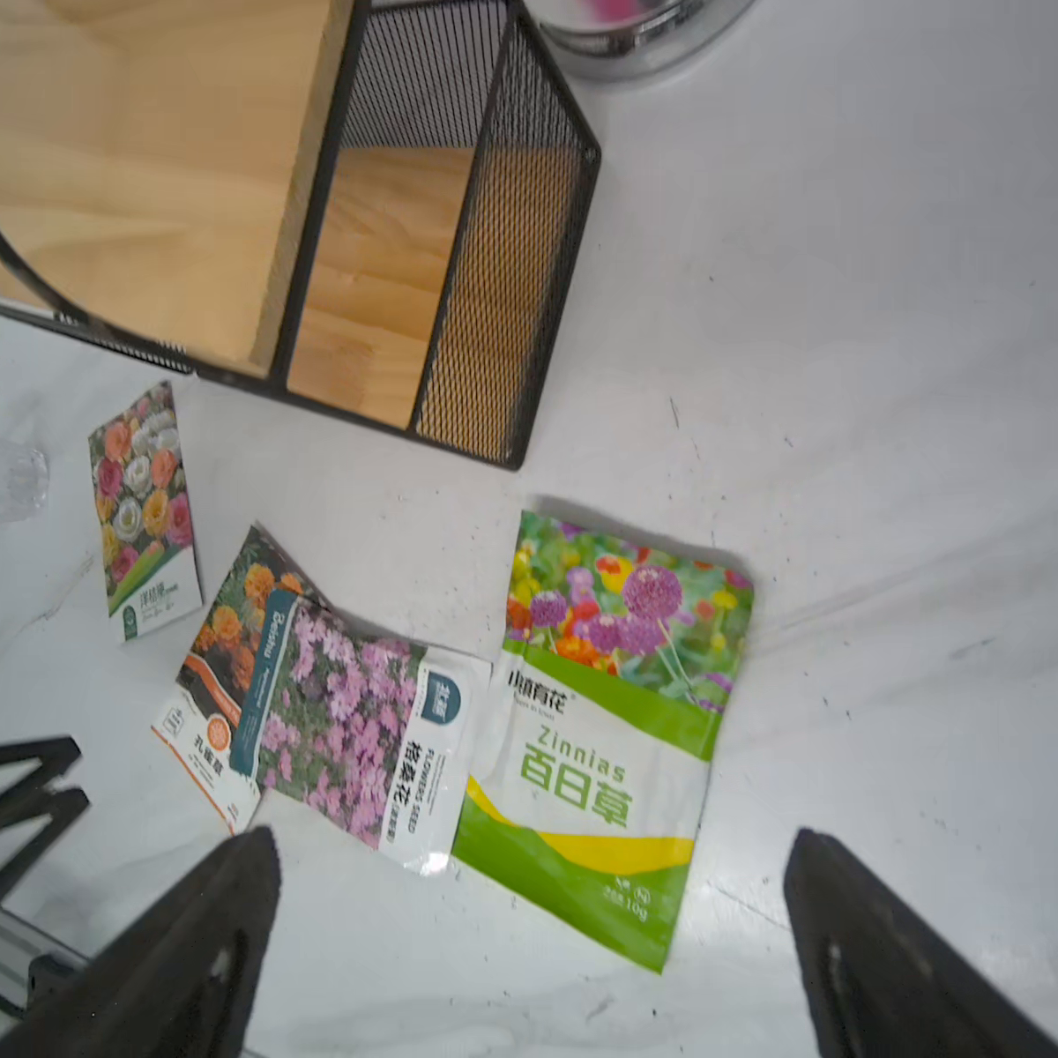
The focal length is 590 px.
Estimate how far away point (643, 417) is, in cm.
28.9
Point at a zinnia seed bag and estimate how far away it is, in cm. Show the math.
Position in the image: (626, 622)
Opposite edges: (550, 911), (641, 547)
Size in the image = sqrt((641 - 550)^2 + (911 - 547)^2) = 375 px
Physical size: about 17.5 cm
Distance = focal length * physical size / size in the image = 590 * 17.5 / 375 = 27.5 cm
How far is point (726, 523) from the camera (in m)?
0.27
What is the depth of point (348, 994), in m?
0.36
